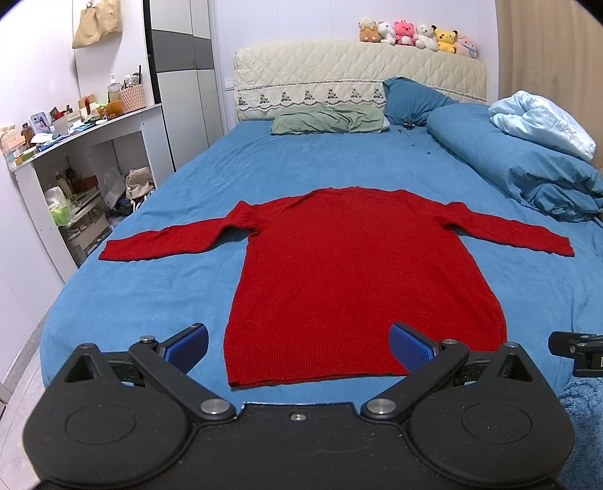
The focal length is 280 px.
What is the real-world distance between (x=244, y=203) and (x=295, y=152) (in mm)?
497

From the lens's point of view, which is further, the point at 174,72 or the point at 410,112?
the point at 410,112

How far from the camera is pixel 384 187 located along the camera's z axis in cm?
73.5

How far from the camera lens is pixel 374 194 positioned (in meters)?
0.696

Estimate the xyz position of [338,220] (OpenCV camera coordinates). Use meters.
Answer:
(0.082, -0.089, 0.597)

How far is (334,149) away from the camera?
1.074 m

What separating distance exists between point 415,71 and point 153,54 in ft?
5.169

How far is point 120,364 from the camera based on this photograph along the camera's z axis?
0.080 m

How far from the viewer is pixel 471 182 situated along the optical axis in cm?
75.0

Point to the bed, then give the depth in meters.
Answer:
[158, 264], 0.511 meters

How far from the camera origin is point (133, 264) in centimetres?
51.1

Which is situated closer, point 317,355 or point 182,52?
point 317,355

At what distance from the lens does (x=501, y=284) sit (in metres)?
0.399

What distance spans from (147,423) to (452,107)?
1.516 m

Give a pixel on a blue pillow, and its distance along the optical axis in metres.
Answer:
(410, 98), 1.399 metres

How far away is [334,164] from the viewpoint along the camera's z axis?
0.913m

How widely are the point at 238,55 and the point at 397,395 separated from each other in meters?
2.083

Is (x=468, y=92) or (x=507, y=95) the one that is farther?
(x=468, y=92)

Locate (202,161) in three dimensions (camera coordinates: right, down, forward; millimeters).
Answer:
(-399, -407, 1034)

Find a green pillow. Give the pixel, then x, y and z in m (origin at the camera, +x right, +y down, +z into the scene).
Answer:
[328,120], at (0.148, -0.750, 1.347)

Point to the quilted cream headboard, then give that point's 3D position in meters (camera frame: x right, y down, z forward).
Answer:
(358,71), at (0.377, -1.227, 1.470)

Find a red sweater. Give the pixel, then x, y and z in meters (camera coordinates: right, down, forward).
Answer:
(361, 279), at (0.098, 0.029, 0.440)
